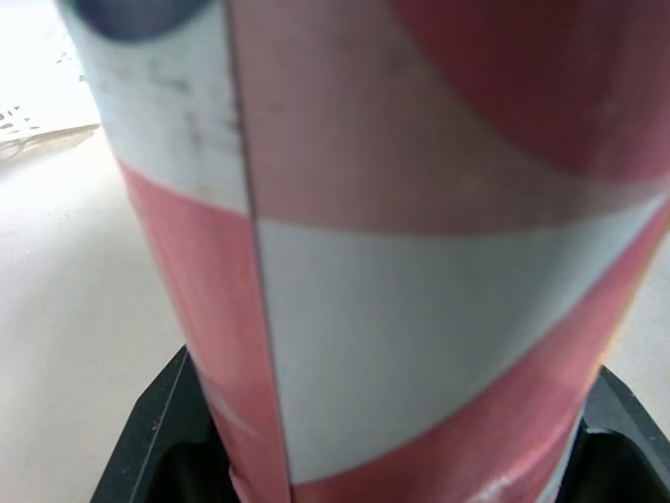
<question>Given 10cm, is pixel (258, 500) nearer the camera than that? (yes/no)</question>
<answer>yes</answer>
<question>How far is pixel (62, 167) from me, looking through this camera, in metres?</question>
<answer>0.206m</answer>
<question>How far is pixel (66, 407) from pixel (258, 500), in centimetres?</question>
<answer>7.1cm</answer>
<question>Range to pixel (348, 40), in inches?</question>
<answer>1.7in</answer>
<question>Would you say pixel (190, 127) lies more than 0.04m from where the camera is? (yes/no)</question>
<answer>yes</answer>
